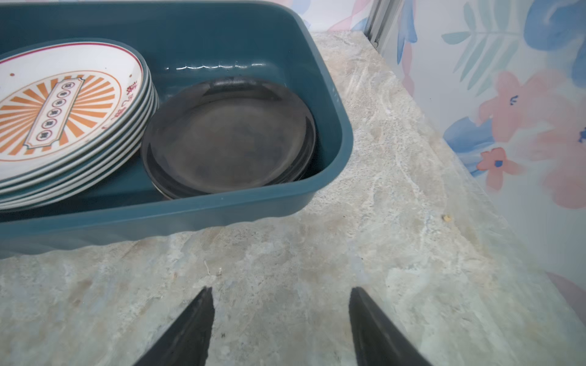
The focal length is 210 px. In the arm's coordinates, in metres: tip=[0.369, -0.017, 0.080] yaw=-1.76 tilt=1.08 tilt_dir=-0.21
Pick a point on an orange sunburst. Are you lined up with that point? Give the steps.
Orange sunburst: pixel (96, 101)
Spot straight below the gripper: (276, 314)
Error right in the picture ≈ -0.188 m
Error up in the picture ≈ 0.167 m
Picture right, in the arm's axes = (cos(yaw), sin(yaw)) = (cos(-1.76), sin(-1.76)) = (-0.188, -0.982)
Picture up, in the arm's axes = (-sin(yaw), cos(yaw)) = (0.982, -0.188)
Move = error right × picture right + error up × picture up = -0.188 × (-0.188, -0.982) + 0.167 × (0.982, -0.188) = (0.199, 0.153) m
New position = tip + move = (0.369, -0.017) + (0.199, 0.153) = (0.568, 0.136) m
Length of the move = √(0.199² + 0.153²) = 0.251 m
Lined up (within 0.02 m)? 0.251 ≥ 0.02, so no
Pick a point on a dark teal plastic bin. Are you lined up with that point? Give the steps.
Dark teal plastic bin: pixel (198, 41)
Spot straight below the gripper: (276, 314)
Error right in the picture ≈ -0.107 m
Error up in the picture ≈ 0.272 m
Picture right, in the arm's axes = (cos(yaw), sin(yaw)) = (cos(-1.76), sin(-1.76)) = (-0.188, -0.982)
Picture up, in the arm's axes = (-sin(yaw), cos(yaw)) = (0.982, -0.188)
Move = error right × picture right + error up × picture up = -0.107 × (-0.188, -0.982) + 0.272 × (0.982, -0.188) = (0.287, 0.054) m
New position = tip + move = (0.369, -0.017) + (0.287, 0.054) = (0.656, 0.037) m
Length of the move = √(0.287² + 0.054²) = 0.292 m
Lined up (within 0.02 m)? 0.292 ≥ 0.02, so no
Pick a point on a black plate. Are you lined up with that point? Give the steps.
Black plate: pixel (230, 135)
Spot straight below the gripper: (276, 314)
Error right in the picture ≈ -0.050 m
Error up in the picture ≈ 0.140 m
Picture right, in the arm's axes = (cos(yaw), sin(yaw)) = (cos(-1.76), sin(-1.76)) = (-0.188, -0.982)
Picture up, in the arm's axes = (-sin(yaw), cos(yaw)) = (0.982, -0.188)
Move = error right × picture right + error up × picture up = -0.050 × (-0.188, -0.982) + 0.140 × (0.982, -0.188) = (0.147, 0.023) m
New position = tip + move = (0.369, -0.017) + (0.147, 0.023) = (0.516, 0.006) m
Length of the move = √(0.147² + 0.023²) = 0.149 m
Lined up (within 0.02 m)? 0.149 ≥ 0.02, so no
